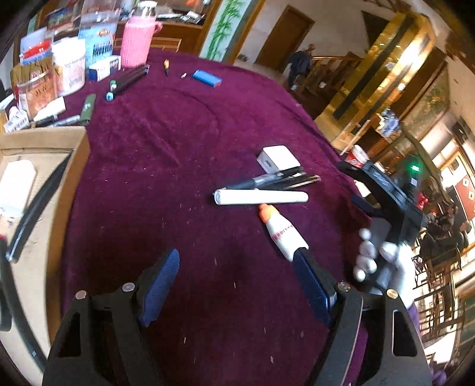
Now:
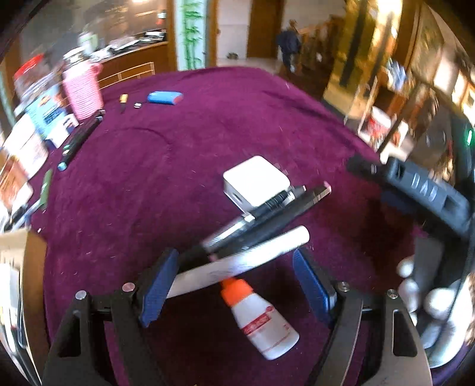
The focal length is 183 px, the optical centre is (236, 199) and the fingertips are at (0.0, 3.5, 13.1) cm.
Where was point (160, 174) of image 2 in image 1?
[211, 133]
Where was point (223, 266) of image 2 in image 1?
[262, 194]
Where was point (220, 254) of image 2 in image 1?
[262, 188]
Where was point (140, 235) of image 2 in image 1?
[198, 167]
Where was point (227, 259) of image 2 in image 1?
[265, 191]
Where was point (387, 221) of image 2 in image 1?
[351, 214]
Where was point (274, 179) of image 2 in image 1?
[292, 159]
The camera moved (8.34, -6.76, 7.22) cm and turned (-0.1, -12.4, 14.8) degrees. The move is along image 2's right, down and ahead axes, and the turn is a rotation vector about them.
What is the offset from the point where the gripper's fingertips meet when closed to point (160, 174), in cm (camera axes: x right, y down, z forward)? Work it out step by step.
Same point in image 1: (211, 133)
Lens distortion: small
Corrected for the turn = (211, 133) rotated by (0.1, 12.4, -14.8) degrees = (235, 137)
Parallax in x = 235 - 160 = 75 px
Pixels from centre = 235 - 236 = -1 px
Depth = (focal length * move right - pixels from centre * move ahead) / parallax = (183 * 8.34 - (-1) * 7.22) / 75 = (1526.22 - (-7.22)) / 75 = 1533.44 / 75 = 20.4 cm
Right of the camera ~ -9.2 cm
Down from the camera ~ -3.0 cm
Offset = (right, down, depth) - fingertips = (-9.2, -3.0, 20.4) - (0.0, 3.5, 13.1) = (-9.2, -6.5, 7.3) cm
Between the fingers? no
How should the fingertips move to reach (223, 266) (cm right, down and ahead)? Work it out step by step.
Same point in image 1: (262, 194)
Lens distortion: small
Corrected for the turn = (262, 194) rotated by (0.1, 12.4, -14.8) degrees = (302, 181)
Parallax in y = 181 - 266 = -85 px
Pixels from centre = 181 - 199 = -18 px
Depth = (focal length * move down - pixels from centre * move ahead) / parallax = (183 * (-6.76) - (-18) * 7.22) / (-85) = (-1237.08 - (-129.96)) / (-85) = -1107.12 / (-85) = 13.0 cm
Right of the camera ~ -1.0 cm
Down from the camera ~ 5.0 cm
Offset = (right, down, depth) - fingertips = (-1.0, 5.0, 13.0) - (0.0, 3.5, 13.1) = (-1.0, 1.5, -0.1) cm
Between the fingers? maybe
